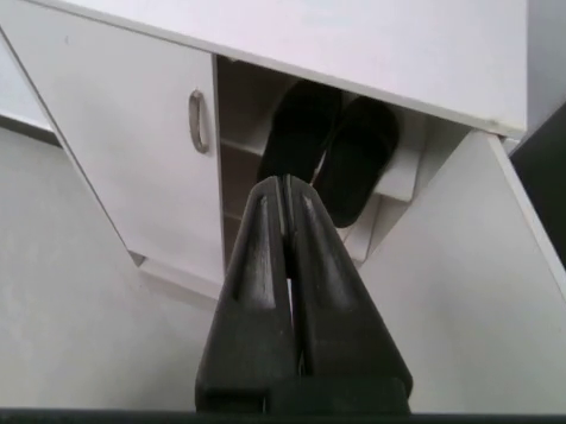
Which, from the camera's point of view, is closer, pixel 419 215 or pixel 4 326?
pixel 419 215

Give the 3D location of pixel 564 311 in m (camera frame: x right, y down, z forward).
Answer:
(0.201, 0.072, 0.294)

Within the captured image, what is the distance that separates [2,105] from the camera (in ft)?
3.97

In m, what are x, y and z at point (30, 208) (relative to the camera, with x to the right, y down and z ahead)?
(-0.812, -0.012, 1.202)

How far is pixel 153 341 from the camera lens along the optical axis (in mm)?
1069

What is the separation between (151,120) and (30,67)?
6.67 inches

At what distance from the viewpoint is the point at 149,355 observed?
105.1cm

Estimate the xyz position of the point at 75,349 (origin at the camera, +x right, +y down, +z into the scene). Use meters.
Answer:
(-0.568, 0.378, 1.033)

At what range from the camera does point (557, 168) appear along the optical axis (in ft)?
1.98

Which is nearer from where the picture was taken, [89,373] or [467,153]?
[467,153]

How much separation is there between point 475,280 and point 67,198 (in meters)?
1.23

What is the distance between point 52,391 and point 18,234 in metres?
0.49

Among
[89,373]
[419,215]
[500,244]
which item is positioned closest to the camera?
[500,244]

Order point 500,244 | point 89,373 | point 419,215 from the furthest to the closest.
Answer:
point 89,373, point 419,215, point 500,244

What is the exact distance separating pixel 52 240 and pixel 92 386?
459 millimetres

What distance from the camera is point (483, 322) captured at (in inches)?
14.94

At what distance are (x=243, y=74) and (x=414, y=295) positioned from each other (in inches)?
17.75

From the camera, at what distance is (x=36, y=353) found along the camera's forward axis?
1016mm

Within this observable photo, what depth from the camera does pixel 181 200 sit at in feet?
2.23

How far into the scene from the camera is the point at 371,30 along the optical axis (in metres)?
0.40

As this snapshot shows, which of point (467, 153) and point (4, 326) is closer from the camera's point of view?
point (467, 153)

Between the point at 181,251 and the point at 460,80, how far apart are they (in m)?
0.69

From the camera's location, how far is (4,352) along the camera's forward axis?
3.309 feet
